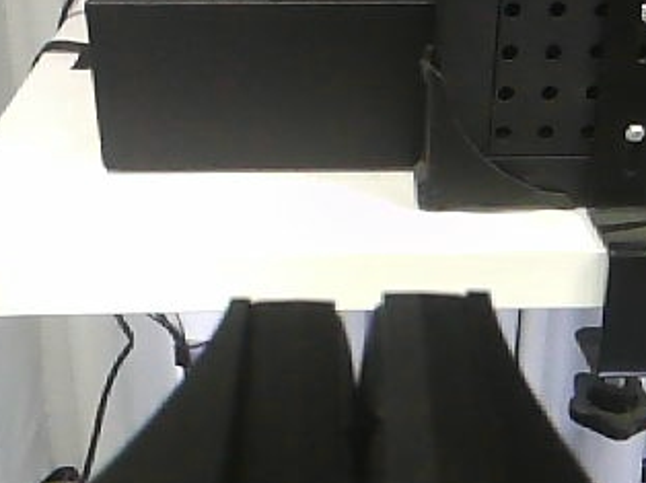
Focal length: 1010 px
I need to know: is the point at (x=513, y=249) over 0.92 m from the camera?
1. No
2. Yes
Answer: 1
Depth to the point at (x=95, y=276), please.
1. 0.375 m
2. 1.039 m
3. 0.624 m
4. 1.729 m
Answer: 1
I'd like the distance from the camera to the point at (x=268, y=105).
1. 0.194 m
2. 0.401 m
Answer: 2
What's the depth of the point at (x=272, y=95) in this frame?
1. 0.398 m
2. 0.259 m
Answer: 1
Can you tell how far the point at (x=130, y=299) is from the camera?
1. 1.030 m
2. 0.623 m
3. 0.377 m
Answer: 3
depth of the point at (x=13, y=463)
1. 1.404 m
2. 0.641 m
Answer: 1
